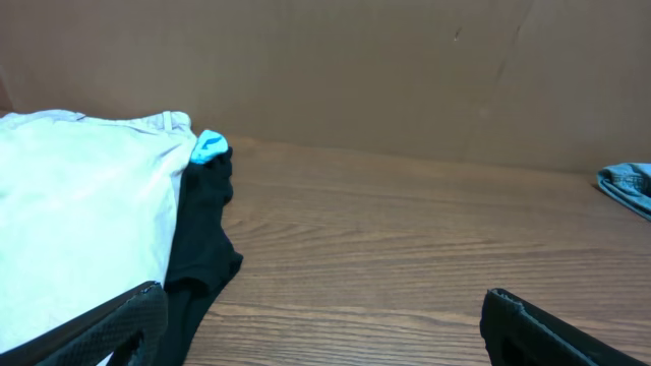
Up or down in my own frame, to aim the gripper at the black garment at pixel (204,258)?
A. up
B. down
B.
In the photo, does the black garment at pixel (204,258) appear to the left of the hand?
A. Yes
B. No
A.
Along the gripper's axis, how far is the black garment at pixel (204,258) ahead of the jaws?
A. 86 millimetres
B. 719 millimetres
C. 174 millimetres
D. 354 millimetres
C.
